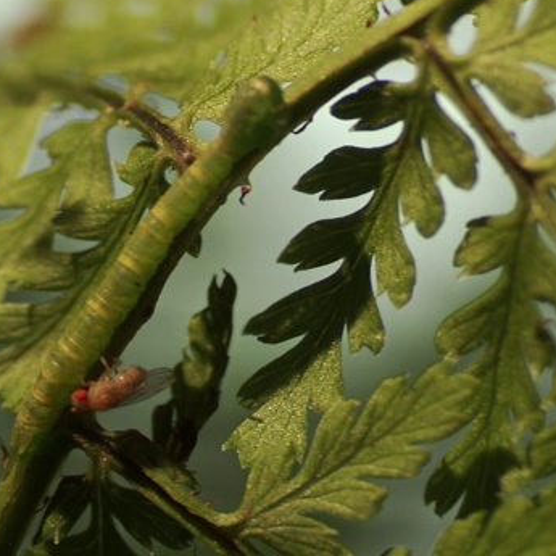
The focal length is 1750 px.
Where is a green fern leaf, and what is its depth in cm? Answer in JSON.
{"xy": [365, 226], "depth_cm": 5.1}
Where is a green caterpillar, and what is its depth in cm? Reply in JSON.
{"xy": [152, 250], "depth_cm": 5.0}
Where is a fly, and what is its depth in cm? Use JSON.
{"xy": [120, 387], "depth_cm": 5.1}
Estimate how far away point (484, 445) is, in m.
0.049
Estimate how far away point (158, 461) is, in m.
0.051
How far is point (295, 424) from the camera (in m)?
0.051
